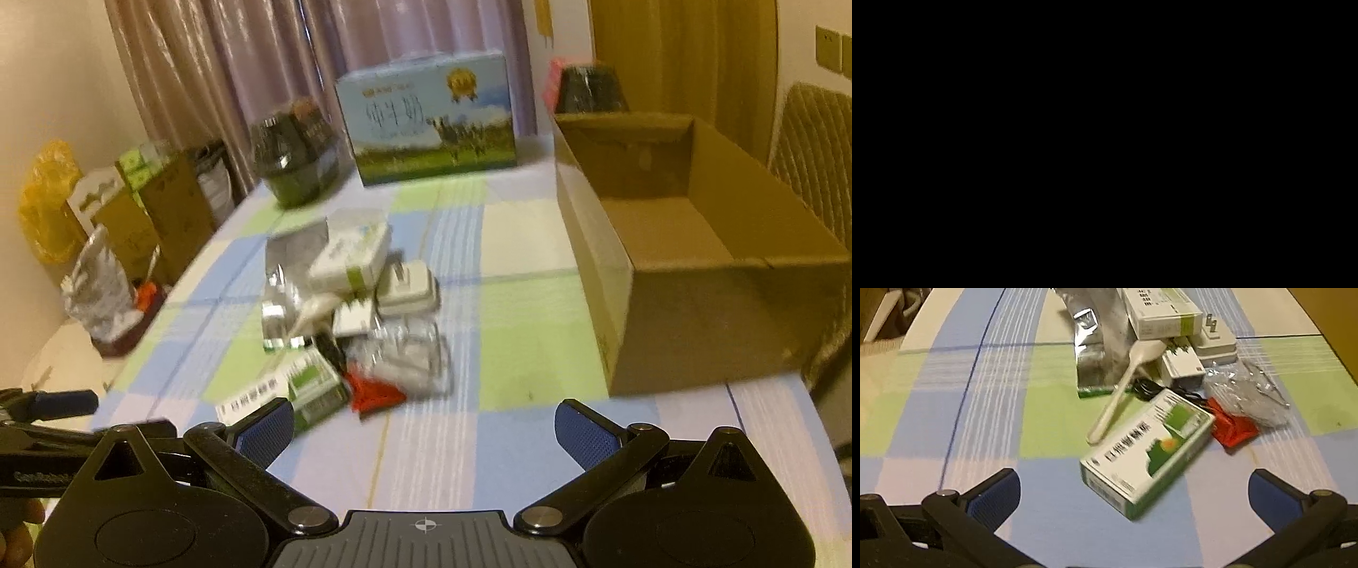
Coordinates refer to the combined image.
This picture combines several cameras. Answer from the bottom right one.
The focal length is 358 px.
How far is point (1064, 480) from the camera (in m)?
0.292
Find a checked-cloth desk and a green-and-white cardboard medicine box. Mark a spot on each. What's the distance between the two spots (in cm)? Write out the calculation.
Checked-cloth desk: at (969, 387), depth ≈ 36.6 cm
Green-and-white cardboard medicine box: at (1146, 452), depth ≈ 27.9 cm
Offset across the image ≈ 19.9 cm
Depth offset = 36.6 - 27.9 = 8.7 cm
Straight-line distance = √(offset across the image² + depth offset²) = √(19.9² + 8.7²) = 21.7 cm
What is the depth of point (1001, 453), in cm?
30.7
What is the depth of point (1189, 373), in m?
0.340
